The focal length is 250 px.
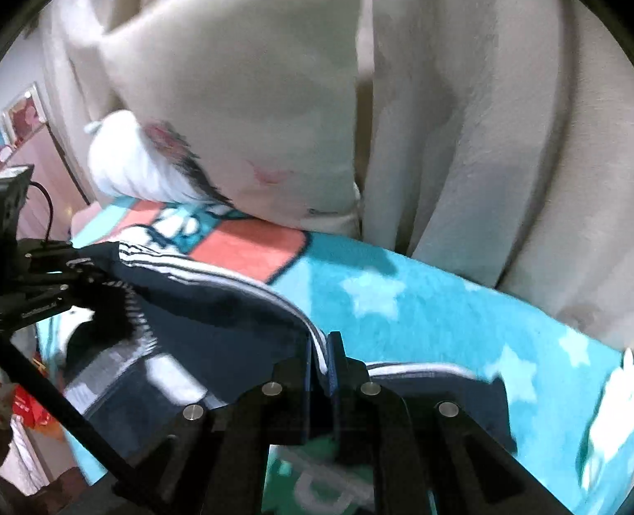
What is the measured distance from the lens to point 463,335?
188mm

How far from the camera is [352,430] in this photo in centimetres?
6.2

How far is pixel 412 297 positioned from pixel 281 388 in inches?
6.95

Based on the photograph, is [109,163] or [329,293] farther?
[109,163]

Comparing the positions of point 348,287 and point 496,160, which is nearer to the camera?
point 496,160

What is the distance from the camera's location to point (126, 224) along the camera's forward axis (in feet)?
1.30

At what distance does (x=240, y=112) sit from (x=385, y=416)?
0.613 feet

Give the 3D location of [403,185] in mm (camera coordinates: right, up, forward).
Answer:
(76, 64, 210)

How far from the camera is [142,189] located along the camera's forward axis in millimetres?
352

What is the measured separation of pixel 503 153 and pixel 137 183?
0.48 metres

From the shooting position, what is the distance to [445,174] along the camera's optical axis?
7.66 inches

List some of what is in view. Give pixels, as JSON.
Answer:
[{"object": "pants", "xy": [221, 314]}]

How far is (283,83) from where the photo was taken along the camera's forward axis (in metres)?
0.12

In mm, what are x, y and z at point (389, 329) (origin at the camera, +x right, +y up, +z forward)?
(61, -60, 204)

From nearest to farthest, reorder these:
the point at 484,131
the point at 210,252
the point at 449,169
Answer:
the point at 484,131, the point at 449,169, the point at 210,252

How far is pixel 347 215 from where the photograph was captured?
0.27 meters

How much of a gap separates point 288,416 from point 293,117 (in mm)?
164

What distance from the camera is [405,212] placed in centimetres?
23.6
